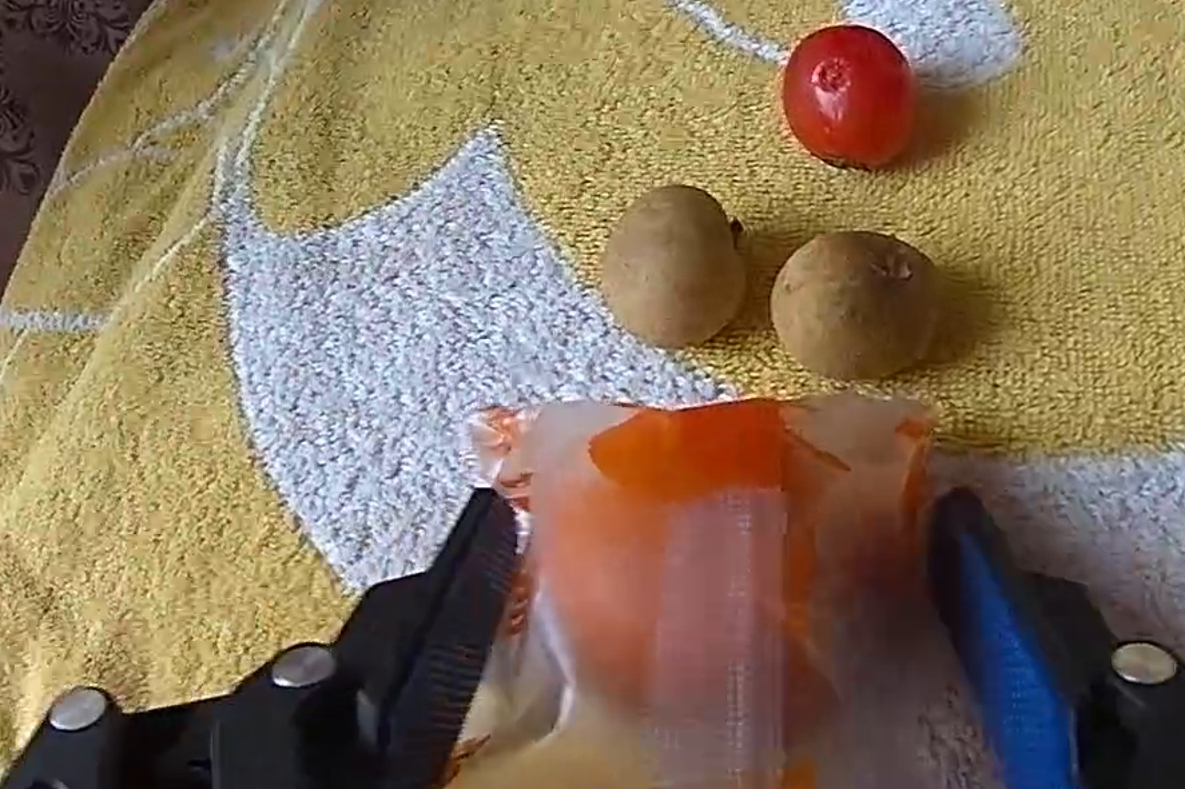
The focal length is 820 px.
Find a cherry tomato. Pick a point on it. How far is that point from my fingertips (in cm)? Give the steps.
Where the fingertips would meet: at (723, 525), depth ≈ 12.9 cm
Cherry tomato: at (847, 83), depth ≈ 15.3 cm
Forward = object depth - fingertip depth = 15.3 - 12.9 = 2.4 cm
Right of the fingertips ≈ 2.4 cm
Down from the fingertips ≈ -7.8 cm
Straight-line distance = sqrt(forward^2 + right^2 + down^2) = sqrt(2.4^2 + 2.4^2 + (-7.8)^2) = 8.5 cm
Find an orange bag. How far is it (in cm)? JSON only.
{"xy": [692, 733], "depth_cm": 7.6}
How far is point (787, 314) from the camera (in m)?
0.133
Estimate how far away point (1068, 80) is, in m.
0.164
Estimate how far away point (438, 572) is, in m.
0.089
